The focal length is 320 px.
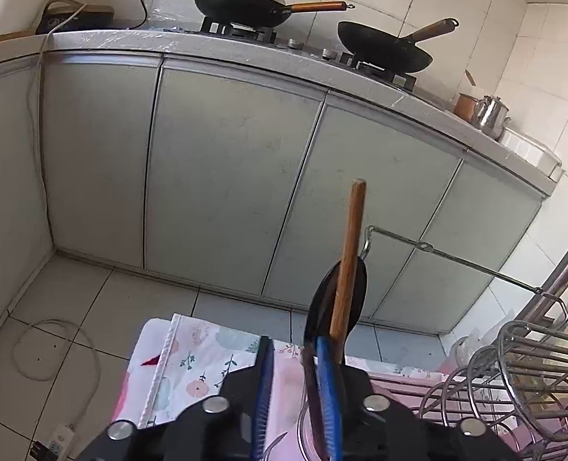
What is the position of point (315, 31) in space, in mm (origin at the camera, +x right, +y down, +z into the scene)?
(112, -782, 1051)

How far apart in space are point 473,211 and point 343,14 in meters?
0.877

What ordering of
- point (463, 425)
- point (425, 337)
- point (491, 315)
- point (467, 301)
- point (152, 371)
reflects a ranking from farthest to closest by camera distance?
point (425, 337), point (467, 301), point (491, 315), point (152, 371), point (463, 425)

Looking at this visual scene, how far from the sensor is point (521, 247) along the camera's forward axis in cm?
84.5

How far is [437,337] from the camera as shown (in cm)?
115.1

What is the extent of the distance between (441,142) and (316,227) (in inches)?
16.17

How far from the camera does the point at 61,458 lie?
438 mm

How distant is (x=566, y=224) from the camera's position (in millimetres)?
665

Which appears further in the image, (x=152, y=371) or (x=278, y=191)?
(x=278, y=191)

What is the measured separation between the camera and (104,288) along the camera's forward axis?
2.991 feet

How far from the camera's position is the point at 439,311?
3.415 feet

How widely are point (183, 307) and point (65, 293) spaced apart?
417mm

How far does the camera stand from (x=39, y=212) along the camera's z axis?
788 mm

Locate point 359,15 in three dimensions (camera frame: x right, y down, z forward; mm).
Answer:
(278, -858, 1001)

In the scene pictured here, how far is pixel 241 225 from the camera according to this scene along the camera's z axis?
0.867m

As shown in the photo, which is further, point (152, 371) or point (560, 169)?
point (560, 169)

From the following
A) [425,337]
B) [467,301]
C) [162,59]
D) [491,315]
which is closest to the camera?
[162,59]

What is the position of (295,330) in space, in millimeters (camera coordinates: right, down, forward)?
(36, 330, 1006)

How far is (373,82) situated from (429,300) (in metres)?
0.758

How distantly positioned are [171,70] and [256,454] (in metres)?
0.766

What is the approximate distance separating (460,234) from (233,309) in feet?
2.515

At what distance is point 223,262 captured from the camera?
94.1cm

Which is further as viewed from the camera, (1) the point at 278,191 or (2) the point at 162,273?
(2) the point at 162,273
